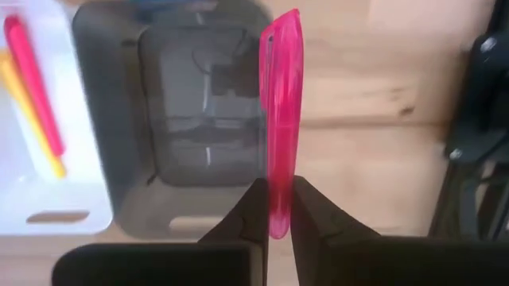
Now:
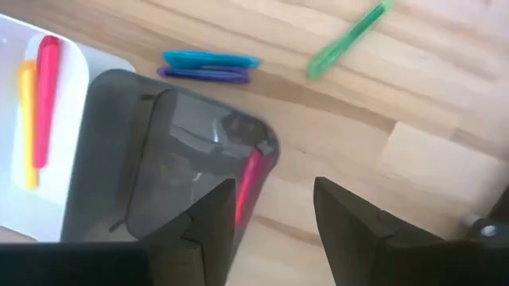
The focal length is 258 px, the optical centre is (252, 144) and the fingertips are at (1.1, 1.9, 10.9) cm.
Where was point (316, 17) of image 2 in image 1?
out of view
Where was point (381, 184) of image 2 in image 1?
[378, 46]
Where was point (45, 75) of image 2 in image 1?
[23, 58]
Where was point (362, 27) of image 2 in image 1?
out of view
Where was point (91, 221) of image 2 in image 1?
[128, 181]
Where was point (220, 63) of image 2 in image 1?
out of view
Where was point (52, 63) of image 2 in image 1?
[24, 43]
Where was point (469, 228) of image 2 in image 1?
[469, 52]
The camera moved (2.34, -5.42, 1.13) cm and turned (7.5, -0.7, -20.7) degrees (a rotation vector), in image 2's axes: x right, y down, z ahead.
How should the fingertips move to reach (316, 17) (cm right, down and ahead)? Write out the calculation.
Same point in image 1: out of view, so can't triangulate
Estimated depth ≈ 23.4 cm
Right of the camera = (x − centre x) × depth ÷ focal length = (316 − 252) × 23.4 ÷ 258 = 5.8 cm
Down from the camera = (y − centre y) × depth ÷ focal length = (17 − 144) × 23.4 ÷ 258 = -11.5 cm
From the fingertips = (right, down, depth) − fingertips = (5.8, -11.5, 23.4) − (1.1, 1.9, 10.9) = (4.7, -13.4, 12.5) cm
Between the fingers? no
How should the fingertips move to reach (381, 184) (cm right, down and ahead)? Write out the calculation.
Same point in image 1: (378, 46)
Lens distortion: small
With the camera's turn undone = (378, 46) rotated by (-7.5, 0.7, 20.7) degrees = (398, 131)
Disparity in y = 131 − 184 = -53 px
Pixels from centre = 131 − 144 = -13 px
Depth = (focal length × move down − pixels from centre × move ahead) ÷ disparity = (258 × (-5.42) − (-13) × 1.13) ÷ (-53) = (-1398.36 − (-14.69)) ÷ (-53) = -1383.67 ÷ (-53) = 26.1 cm
Right of the camera = (x − centre x) × depth ÷ focal length = (381 − 252) × 26.1 ÷ 258 = 13.1 cm
Down from the camera = (y − centre y) × depth ÷ focal length = (184 − 144) × 26.1 ÷ 258 = 4.0 cm
From the fingertips = (right, down, depth) − fingertips = (13.1, 4.0, 26.1) − (1.1, 1.9, 10.9) = (12.0, 2.1, 15.2) cm
Between the fingers? no
